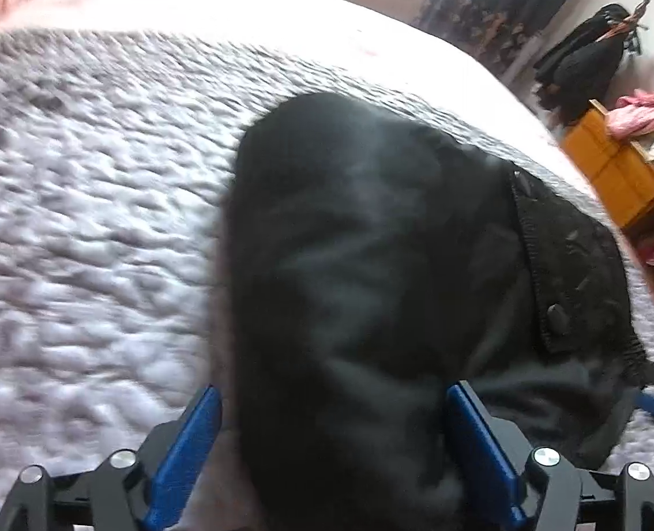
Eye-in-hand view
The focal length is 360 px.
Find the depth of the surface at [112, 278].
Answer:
16.7 centimeters, roughly.
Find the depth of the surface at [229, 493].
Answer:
13.0 centimeters, roughly.
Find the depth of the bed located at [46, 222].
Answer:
16.6 centimeters, roughly.
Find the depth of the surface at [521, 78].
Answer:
259.0 centimeters, roughly.
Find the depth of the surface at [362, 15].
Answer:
90.7 centimeters, roughly.
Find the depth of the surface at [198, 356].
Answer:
16.3 centimeters, roughly.
